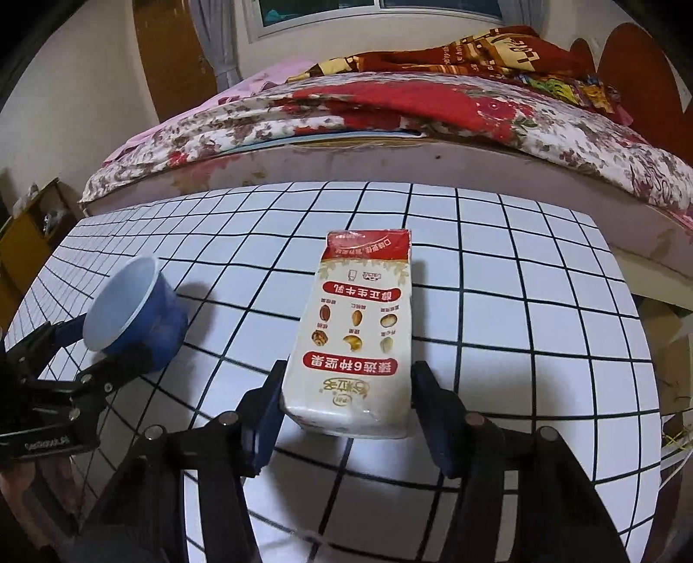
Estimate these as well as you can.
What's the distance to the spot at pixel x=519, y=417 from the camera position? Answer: Around 10 cm
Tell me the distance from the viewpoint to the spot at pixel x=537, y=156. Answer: Around 22 cm
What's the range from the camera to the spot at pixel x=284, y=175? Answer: Around 33 cm
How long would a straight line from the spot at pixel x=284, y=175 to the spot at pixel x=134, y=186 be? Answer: Around 39 cm
